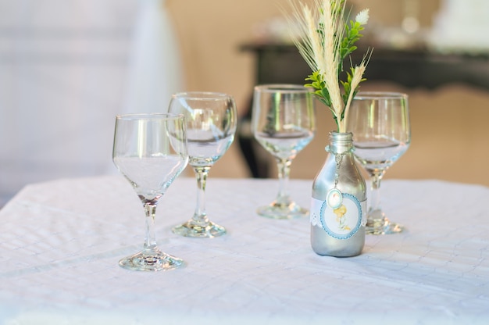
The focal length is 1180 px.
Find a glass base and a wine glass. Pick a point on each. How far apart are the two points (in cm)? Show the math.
Glass base: pixel (151, 262), depth ≈ 116.3 cm
Wine glass: pixel (150, 173), depth ≈ 114.5 cm
Gap in the image plane ≈ 8.8 cm
Depth gap = 116.3 − 114.5 = 1.8 cm
Distance = √(gap in the image plane² + depth gap²) = √(8.8² + 1.8²) = 9.0 cm
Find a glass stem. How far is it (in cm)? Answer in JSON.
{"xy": [201, 195], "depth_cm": 132.0}
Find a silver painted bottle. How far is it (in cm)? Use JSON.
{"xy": [338, 202], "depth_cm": 118.1}
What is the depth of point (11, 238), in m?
1.251
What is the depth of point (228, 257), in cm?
120.5
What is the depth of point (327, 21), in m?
1.158
